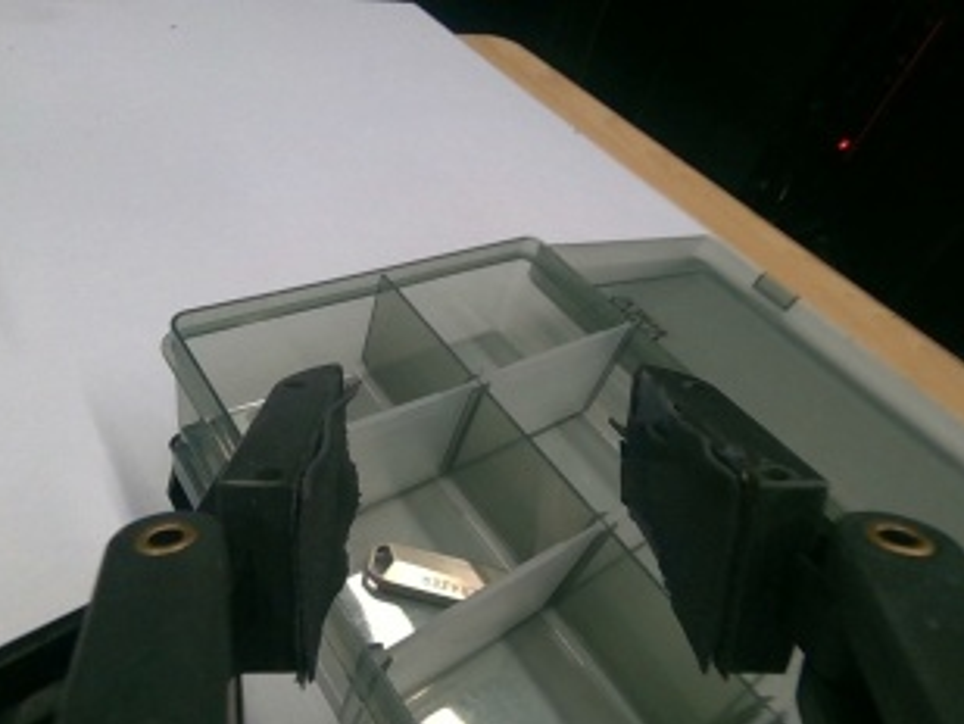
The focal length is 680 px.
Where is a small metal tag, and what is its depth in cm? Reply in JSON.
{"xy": [425, 572], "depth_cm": 17.8}
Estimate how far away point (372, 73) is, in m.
0.413
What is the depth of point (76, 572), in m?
0.161
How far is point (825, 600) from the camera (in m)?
0.066
